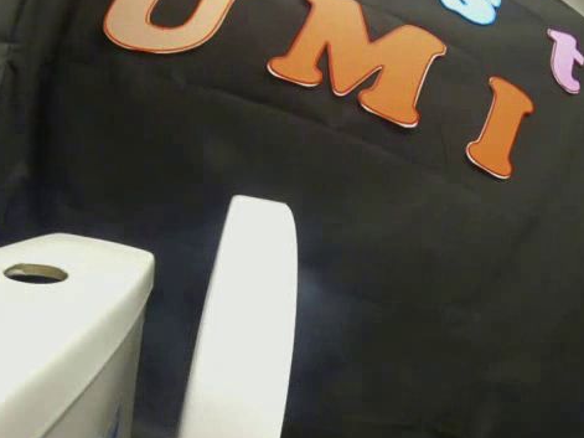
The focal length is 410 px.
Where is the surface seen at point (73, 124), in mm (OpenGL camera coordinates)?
(-558, 318, -945)

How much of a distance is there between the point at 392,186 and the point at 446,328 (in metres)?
0.50

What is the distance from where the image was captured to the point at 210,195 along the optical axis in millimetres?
990

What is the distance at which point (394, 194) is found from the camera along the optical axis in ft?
3.45

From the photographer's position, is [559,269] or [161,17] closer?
[161,17]

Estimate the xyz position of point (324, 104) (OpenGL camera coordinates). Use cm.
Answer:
(8.3, 34.0, -100.8)

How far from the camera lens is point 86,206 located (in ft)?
3.18

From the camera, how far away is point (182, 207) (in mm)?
987

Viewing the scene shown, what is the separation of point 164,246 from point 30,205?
16.44 inches

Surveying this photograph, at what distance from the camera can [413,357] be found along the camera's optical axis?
108.8 centimetres

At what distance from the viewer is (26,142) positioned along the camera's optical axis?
0.94 m

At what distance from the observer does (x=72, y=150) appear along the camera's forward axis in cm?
94.9

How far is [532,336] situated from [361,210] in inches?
31.18

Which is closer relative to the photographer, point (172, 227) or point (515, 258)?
point (172, 227)

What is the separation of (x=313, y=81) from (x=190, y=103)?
0.31 meters

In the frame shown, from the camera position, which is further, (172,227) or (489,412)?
(489,412)

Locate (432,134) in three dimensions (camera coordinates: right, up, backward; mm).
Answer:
(380, 282, -1062)

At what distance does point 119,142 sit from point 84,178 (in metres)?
0.14

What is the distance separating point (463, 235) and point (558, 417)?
0.96m

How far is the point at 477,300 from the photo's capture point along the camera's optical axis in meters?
1.12

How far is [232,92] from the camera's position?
3.213ft
